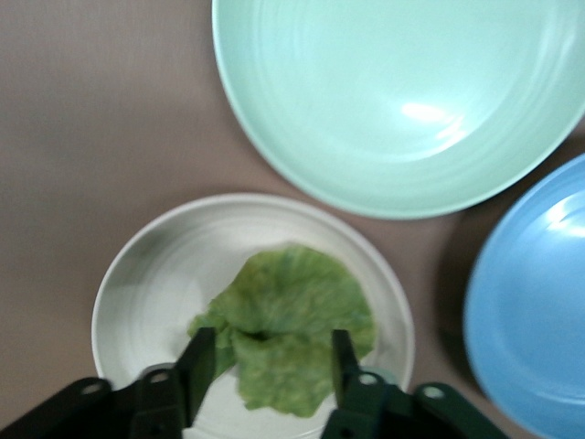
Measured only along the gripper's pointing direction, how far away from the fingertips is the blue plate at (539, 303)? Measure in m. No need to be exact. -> 0.05 meters
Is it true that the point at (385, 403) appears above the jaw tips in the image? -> No
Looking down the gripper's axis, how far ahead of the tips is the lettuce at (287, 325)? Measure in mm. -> 61 millimeters
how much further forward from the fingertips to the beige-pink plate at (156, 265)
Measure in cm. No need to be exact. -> 6 centimeters
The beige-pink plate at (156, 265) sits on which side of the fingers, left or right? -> Left
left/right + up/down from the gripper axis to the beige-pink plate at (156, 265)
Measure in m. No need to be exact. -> Left by 0.08 meters; up by 0.03 meters
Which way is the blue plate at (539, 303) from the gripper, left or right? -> Right
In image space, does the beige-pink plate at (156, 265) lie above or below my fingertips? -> Above
